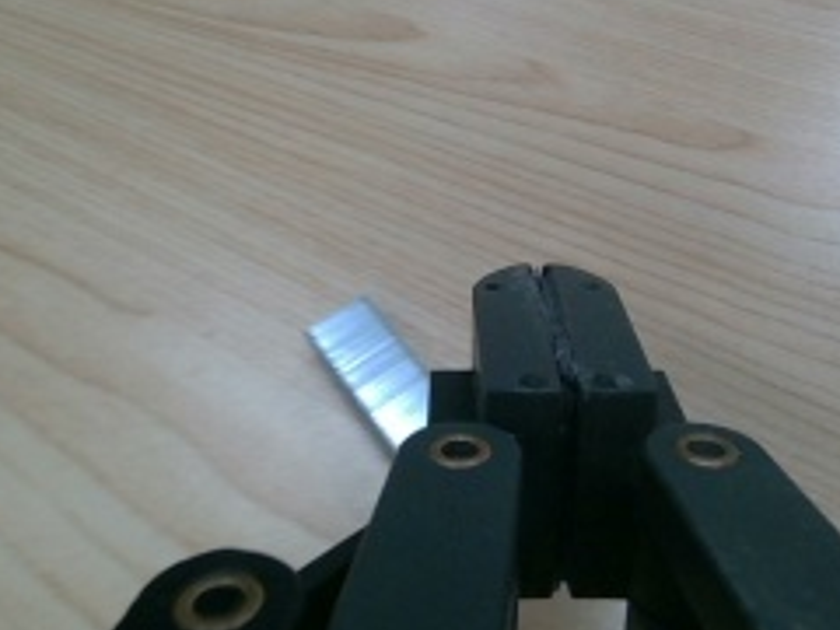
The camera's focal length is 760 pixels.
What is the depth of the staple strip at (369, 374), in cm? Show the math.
Physical size ≈ 1.2 cm
Opposite edges: (349, 390), (405, 348)
Size in the image = √((405 − 349)² + (390 − 348)²) = 70 px
Distance from the camera = focal length × physical size ÷ size in the image = 760 × 1.2 ÷ 70 = 13.0 cm
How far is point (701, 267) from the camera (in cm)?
14.4
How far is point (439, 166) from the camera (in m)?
0.16
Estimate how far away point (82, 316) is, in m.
0.15
